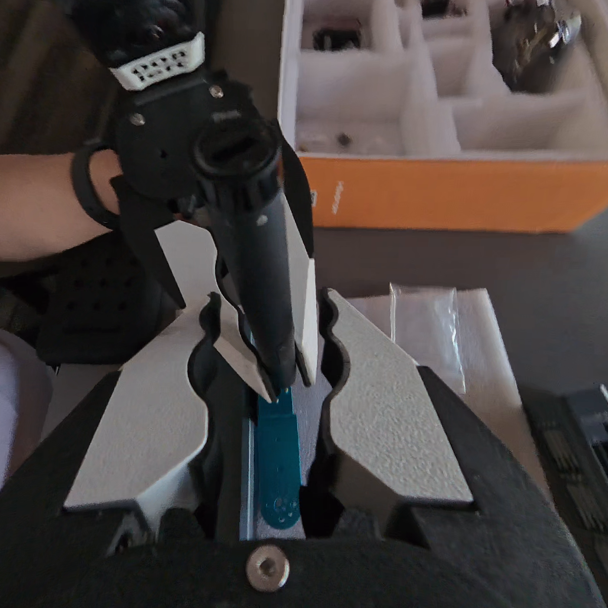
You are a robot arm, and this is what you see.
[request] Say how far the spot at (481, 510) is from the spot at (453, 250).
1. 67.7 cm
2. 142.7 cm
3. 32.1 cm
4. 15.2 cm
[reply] 3.
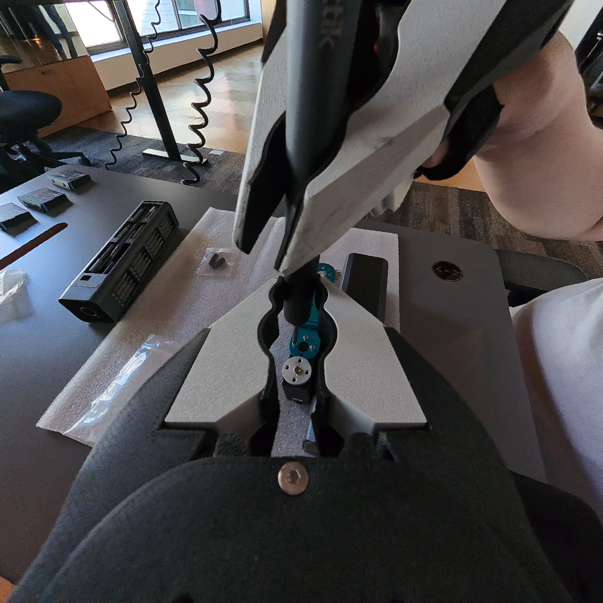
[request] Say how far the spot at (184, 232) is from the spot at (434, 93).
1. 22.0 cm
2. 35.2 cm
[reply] 2.
